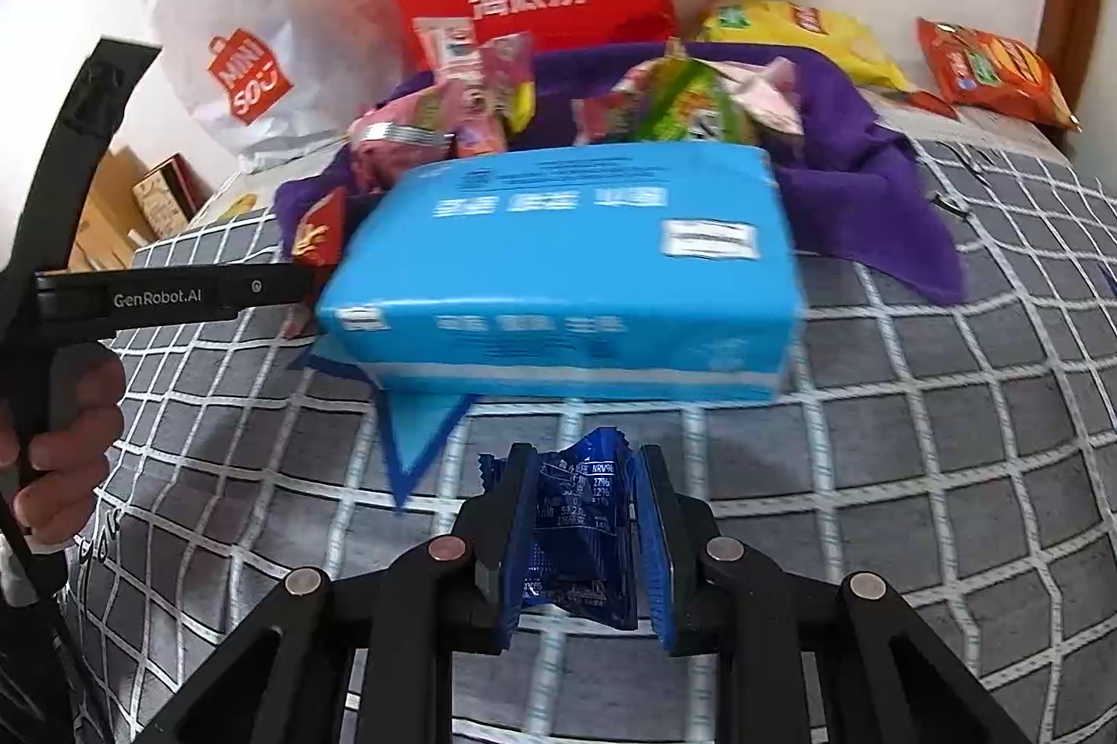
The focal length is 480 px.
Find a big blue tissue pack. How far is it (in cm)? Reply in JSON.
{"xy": [604, 271], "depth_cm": 13.2}
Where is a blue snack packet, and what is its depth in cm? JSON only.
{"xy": [582, 570], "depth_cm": 10.1}
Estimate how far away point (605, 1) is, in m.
0.300
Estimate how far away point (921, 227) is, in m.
0.170
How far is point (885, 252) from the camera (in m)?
0.183
